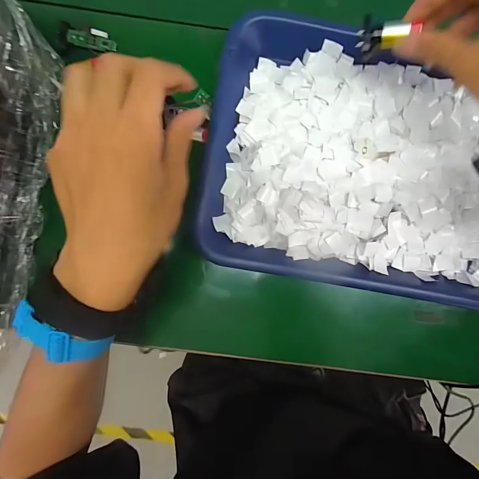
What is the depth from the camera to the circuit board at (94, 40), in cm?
31.1
